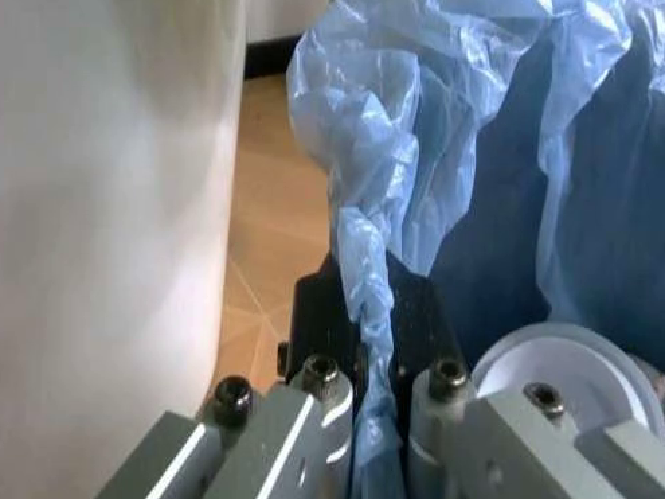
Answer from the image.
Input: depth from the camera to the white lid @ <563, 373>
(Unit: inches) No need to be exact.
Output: I'd estimate 8 inches.
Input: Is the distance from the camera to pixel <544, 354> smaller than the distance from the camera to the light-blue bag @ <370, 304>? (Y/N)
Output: N
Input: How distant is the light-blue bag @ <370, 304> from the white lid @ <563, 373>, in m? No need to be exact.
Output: Roughly 0.15 metres.
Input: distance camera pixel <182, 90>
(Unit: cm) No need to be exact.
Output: Somewhere near 28 centimetres.
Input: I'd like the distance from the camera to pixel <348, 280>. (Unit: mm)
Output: It's about 107 millimetres away.
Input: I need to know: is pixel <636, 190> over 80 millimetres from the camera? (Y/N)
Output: Y
